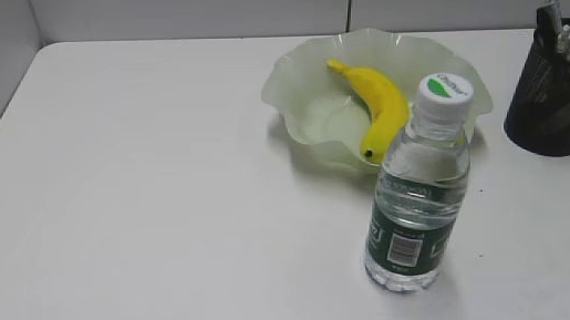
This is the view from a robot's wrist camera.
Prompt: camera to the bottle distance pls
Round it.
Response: The bottle sits about 34 cm away.

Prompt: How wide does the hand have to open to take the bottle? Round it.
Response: It measures about 6 cm.

